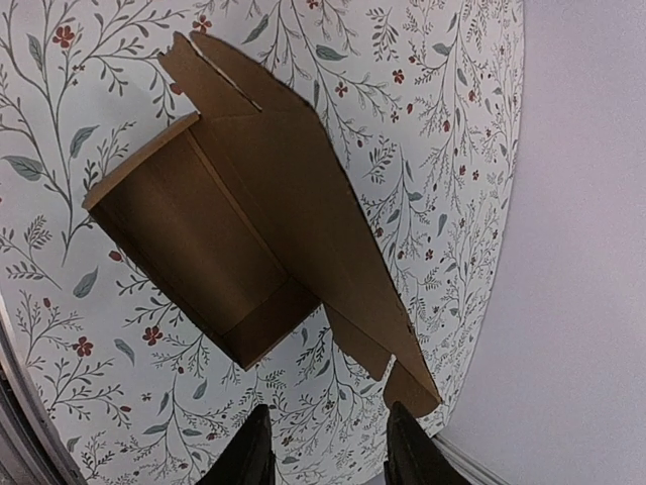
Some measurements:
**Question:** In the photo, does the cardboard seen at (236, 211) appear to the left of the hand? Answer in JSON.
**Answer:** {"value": true}

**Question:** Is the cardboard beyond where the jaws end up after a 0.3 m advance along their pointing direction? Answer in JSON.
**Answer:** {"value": false}

